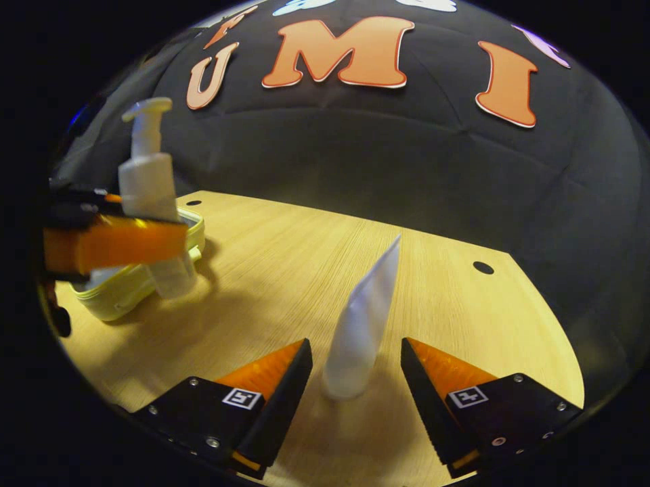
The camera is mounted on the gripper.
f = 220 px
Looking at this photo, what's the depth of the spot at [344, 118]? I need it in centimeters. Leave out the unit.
40.4
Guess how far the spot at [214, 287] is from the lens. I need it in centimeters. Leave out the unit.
28.6
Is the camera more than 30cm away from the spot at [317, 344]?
no
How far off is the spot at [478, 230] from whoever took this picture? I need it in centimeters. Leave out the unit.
44.2
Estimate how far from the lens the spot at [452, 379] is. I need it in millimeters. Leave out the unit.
75
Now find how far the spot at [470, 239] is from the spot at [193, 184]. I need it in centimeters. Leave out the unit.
91.3
